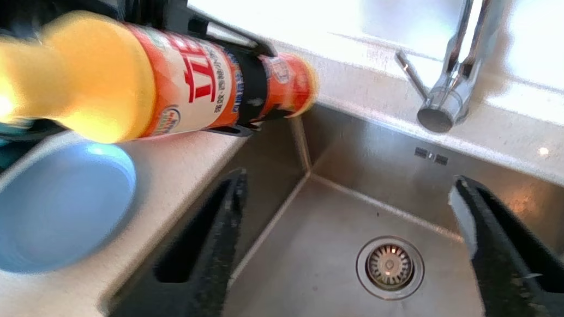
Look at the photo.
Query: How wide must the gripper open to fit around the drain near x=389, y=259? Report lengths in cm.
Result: 11.8cm
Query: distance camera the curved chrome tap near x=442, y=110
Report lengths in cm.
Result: 41.7cm
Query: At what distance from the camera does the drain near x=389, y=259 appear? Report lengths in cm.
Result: 63.4cm
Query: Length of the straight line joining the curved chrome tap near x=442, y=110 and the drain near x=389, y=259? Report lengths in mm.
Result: 306mm
